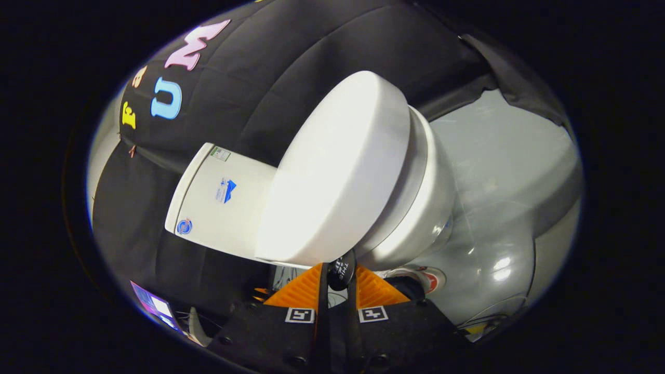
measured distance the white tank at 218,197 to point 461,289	65.6 cm
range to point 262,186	48.7 cm
